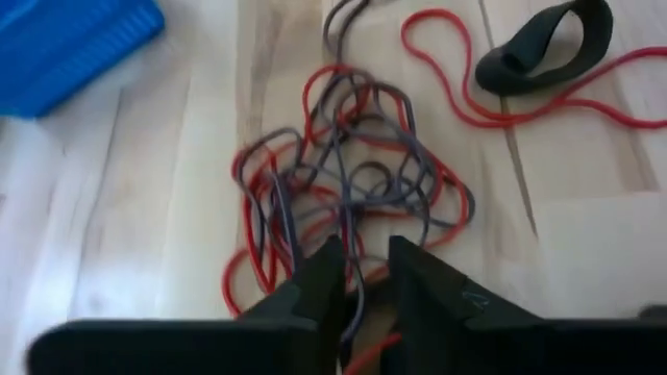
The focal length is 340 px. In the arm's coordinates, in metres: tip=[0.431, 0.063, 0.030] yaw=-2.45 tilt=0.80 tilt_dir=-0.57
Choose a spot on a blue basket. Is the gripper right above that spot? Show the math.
Blue basket: at (68, 38)
Where the gripper would land: (385, 268)
Gap right in the image ≈ -0.182 m
Gap up in the image ≈ 0.143 m
Image right, in the arm's axes = (cos(yaw), sin(yaw)) = (cos(-2.45), sin(-2.45)) = (-0.770, -0.638)
Image up, in the arm's axes = (-sin(yaw), cos(yaw)) = (0.638, -0.770)
Move = gap right × image right + gap up × image up = -0.182 × (-0.770, -0.638) + 0.143 × (0.638, -0.770) = (0.231, 0.006) m
Target = tip + move = (0.431, 0.063) + (0.231, 0.006) = (0.662, 0.069) m
Distance to move = √(0.231² + 0.006²) = 0.231 m
Lined up (within 0.02 m)? 0.231 ≥ 0.02, so no
